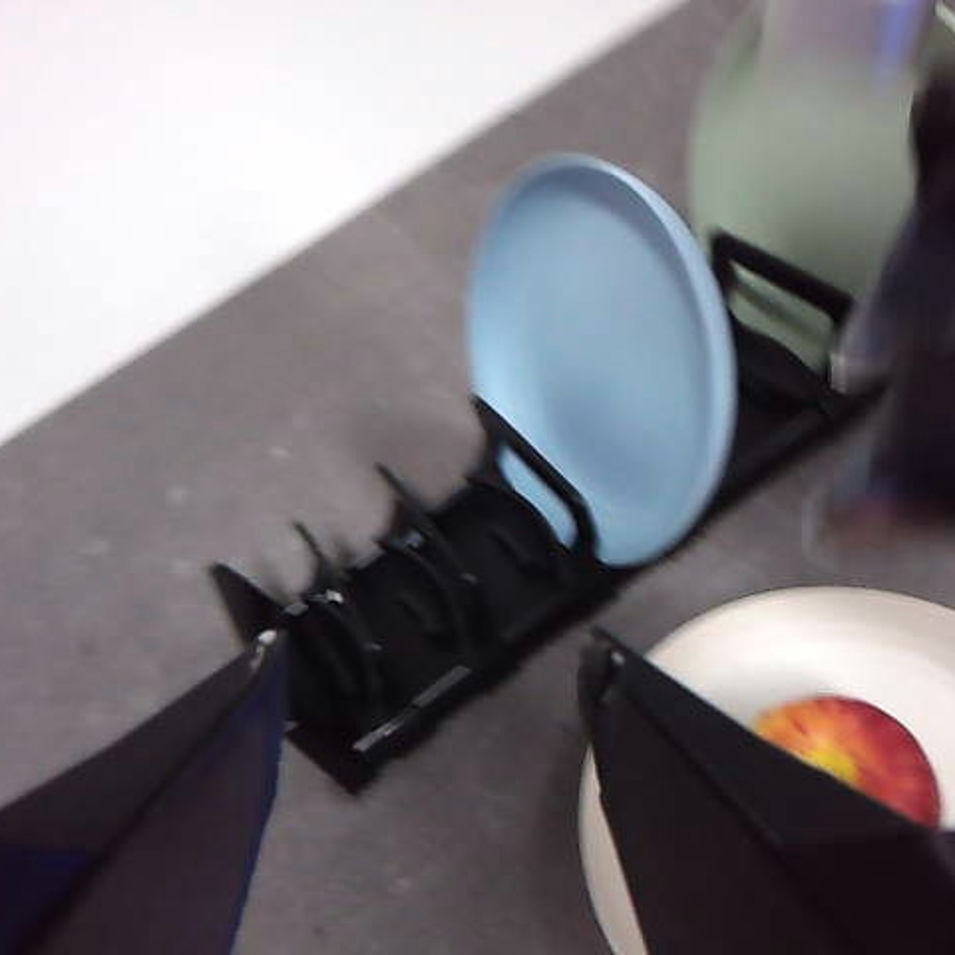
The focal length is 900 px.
(1) Would the tool's pointing direction hit within 0.04 m of the light blue plate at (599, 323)?
Solution: no
(2) Approach-axis distance from fingertips to the light blue plate, please. I need it in m. Tell me briefly.
Solution: Estimated 0.346 m.
(3) Give the straight-line distance between the apple and the tool tip. I need it in m. Tell me briefly.
Solution: I'd put it at 0.253 m.
